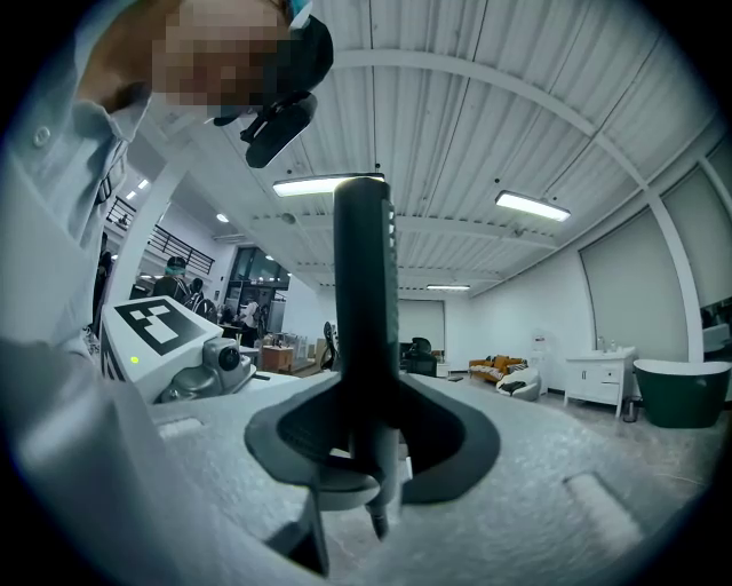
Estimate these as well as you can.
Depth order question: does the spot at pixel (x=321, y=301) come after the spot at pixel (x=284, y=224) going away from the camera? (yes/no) yes
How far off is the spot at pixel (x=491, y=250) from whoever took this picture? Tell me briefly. It's roughly 313 centimeters from the lens.
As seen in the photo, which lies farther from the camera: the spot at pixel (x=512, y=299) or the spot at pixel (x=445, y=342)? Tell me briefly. The more distant is the spot at pixel (x=445, y=342).
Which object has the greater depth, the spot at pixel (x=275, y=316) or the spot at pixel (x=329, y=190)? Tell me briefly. The spot at pixel (x=275, y=316) sits farther back.
